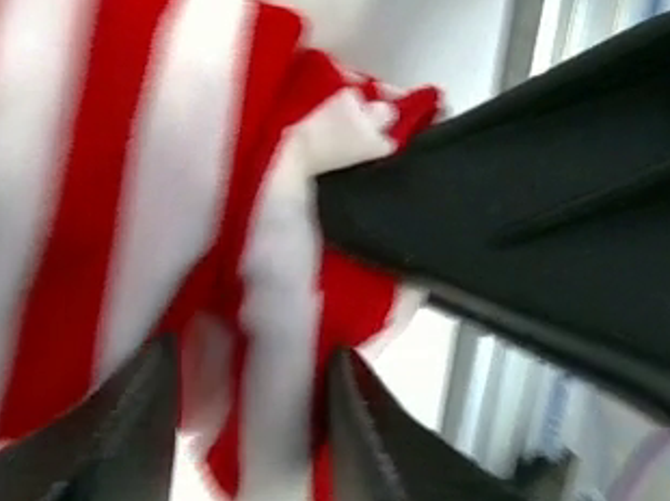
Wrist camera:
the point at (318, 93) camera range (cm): 15
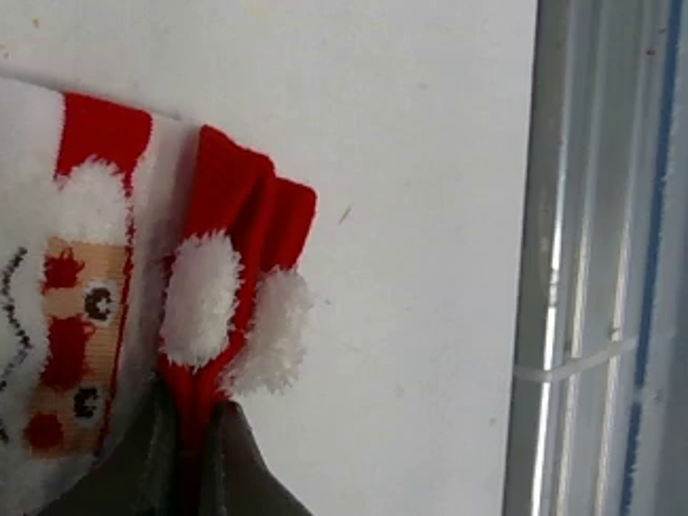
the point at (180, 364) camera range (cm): 14
